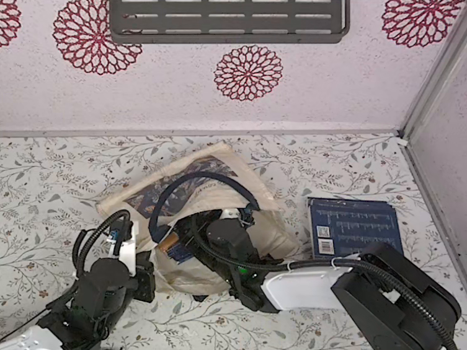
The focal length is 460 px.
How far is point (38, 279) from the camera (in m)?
0.972
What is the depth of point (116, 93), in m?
1.187
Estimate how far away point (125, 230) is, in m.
0.722
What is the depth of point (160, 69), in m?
1.131
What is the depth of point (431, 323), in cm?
45.8
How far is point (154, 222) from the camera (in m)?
0.817
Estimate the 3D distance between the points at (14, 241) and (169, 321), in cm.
39.2
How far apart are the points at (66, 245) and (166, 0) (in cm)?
56.8
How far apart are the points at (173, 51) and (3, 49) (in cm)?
39.8
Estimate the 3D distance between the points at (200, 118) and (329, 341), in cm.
64.5
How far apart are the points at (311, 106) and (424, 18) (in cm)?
32.0
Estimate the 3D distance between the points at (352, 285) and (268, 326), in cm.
41.8
